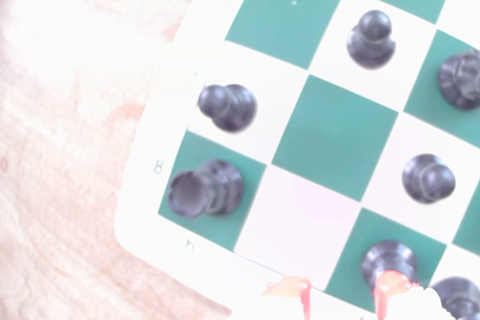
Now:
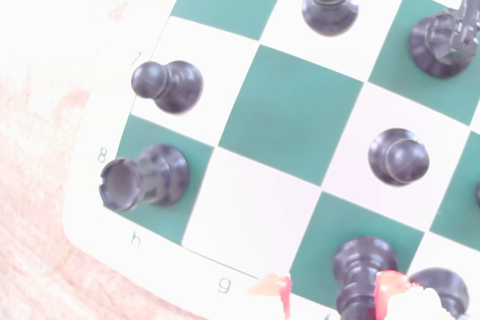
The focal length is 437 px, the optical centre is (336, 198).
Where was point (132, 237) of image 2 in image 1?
[186, 243]
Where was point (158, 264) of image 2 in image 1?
[209, 267]
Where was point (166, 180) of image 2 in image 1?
[226, 192]
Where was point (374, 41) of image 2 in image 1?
[409, 77]
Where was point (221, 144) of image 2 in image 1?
[274, 162]
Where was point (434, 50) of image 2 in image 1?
[460, 86]
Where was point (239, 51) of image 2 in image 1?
[290, 79]
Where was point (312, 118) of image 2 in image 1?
[355, 143]
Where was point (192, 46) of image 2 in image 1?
[247, 73]
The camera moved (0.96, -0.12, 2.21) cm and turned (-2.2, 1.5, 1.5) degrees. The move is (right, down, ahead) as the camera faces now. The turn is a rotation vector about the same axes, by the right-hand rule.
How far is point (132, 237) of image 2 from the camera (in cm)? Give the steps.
Same point in image 1: (186, 243)
Lens distortion: too large to triangulate
Depth by eye ≈ 14.1 cm
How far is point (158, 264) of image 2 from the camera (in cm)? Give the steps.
Same point in image 1: (209, 267)
Lens distortion: too large to triangulate
Depth by eye ≈ 14.3 cm
